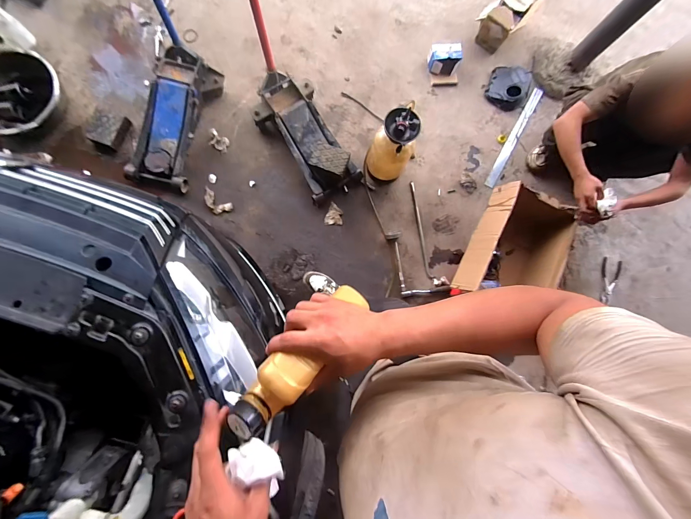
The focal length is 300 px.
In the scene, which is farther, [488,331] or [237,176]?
[237,176]

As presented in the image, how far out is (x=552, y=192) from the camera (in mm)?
1463

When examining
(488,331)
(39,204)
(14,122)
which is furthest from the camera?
(14,122)

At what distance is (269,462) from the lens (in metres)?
0.309

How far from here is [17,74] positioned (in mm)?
1284

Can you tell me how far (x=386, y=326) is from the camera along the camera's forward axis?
1.195 feet

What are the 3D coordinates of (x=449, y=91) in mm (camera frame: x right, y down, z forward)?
(536, -867, 1537)

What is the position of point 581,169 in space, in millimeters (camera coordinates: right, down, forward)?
(842, -319, 1065)

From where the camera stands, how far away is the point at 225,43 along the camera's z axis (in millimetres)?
1498

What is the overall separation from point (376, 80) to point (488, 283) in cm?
114.4

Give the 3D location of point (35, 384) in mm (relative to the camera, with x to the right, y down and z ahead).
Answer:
(-650, 262, 625)

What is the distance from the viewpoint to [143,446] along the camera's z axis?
561 millimetres

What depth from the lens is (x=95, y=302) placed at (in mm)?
577

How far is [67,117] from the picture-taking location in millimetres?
1379

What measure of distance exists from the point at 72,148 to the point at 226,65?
2.601 ft

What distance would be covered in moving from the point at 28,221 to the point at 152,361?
1.294 ft

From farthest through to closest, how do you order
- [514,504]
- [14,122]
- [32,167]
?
1. [14,122]
2. [32,167]
3. [514,504]

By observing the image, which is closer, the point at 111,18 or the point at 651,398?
the point at 651,398

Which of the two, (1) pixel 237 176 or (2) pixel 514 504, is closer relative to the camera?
(2) pixel 514 504

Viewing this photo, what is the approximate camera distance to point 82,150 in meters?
1.322

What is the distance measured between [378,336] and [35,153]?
6.060 ft

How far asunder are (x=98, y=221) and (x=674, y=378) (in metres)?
0.857

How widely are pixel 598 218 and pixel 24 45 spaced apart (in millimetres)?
2457
